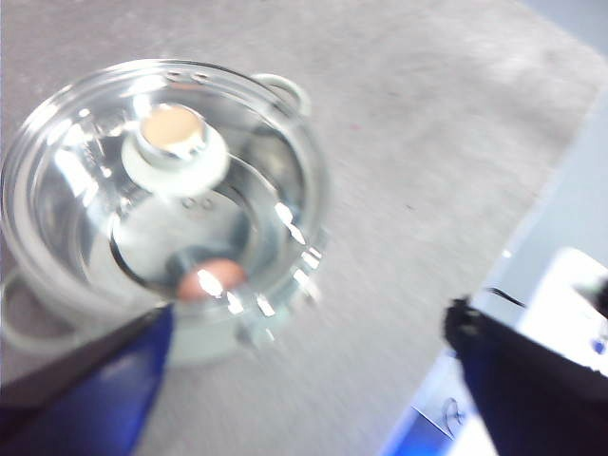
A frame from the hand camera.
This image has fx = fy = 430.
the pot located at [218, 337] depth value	34 centimeters
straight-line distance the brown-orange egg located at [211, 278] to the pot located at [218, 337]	5 centimeters
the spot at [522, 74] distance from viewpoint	67 centimeters
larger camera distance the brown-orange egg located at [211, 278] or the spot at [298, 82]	the spot at [298, 82]
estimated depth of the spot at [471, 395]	12 centimeters
